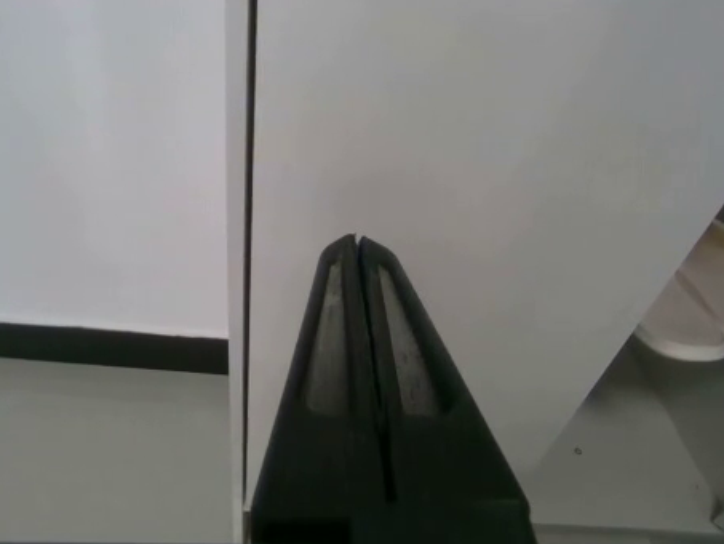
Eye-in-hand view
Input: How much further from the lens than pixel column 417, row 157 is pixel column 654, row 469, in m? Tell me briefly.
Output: by 0.332m
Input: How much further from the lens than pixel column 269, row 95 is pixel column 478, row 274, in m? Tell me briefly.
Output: by 0.074m
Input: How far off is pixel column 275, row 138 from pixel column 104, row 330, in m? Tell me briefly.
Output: My estimate is 0.533m.
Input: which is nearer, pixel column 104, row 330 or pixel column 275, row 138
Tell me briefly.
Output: Should be pixel column 275, row 138.
